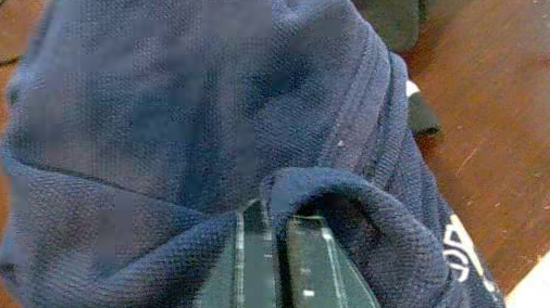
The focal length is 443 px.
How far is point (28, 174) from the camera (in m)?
0.107
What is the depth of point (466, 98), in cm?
25.3
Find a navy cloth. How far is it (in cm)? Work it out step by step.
Location: (195, 82)
Endpoints: (3, 170), (418, 153)
Span in pixels = √((418 − 3)² + (170 − 153)²) = 415 px
Physical span ≈ 10.8 cm
Depth = focal length × physical span / span in pixels = 443 × 10.8 / 415 = 11.5 cm
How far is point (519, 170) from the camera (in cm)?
22.0
